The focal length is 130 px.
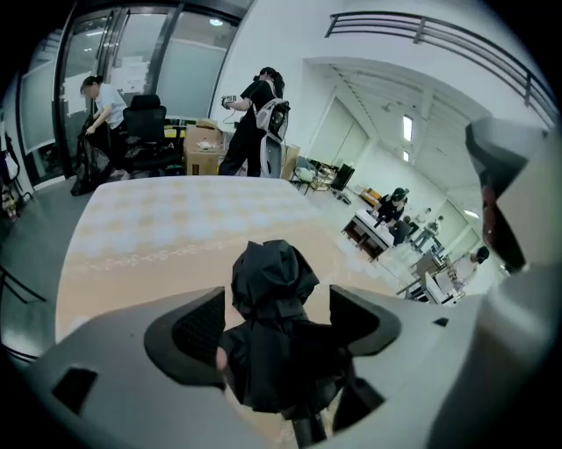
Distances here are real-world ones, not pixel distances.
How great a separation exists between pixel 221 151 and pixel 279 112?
30.23 inches

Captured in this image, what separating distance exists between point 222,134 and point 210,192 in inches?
58.78

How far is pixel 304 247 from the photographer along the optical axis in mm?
313

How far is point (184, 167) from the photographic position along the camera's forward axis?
121.0cm

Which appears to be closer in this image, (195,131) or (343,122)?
(195,131)

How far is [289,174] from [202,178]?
8.576 ft

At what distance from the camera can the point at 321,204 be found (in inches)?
113.63

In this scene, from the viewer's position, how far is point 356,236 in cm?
162.1

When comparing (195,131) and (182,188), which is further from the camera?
(195,131)

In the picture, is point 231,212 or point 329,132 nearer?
point 231,212

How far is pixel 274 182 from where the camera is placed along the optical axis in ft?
1.667

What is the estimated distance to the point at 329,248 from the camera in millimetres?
342

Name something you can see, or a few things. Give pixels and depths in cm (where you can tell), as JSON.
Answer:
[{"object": "person", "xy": [251, 124], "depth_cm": 96.2}, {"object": "folded black umbrella", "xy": [273, 274]}, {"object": "table", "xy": [149, 219]}, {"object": "cardboard box", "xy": [204, 149], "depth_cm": 122.1}]

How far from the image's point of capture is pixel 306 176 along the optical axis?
8.333 feet

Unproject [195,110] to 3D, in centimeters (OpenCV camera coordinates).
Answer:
(-116.4, -154.0, 131.7)

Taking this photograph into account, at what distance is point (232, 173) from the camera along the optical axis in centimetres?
119.9

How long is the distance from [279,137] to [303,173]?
58.42 inches

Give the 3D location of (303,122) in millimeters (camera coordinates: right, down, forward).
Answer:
(443, -1867, 2111)
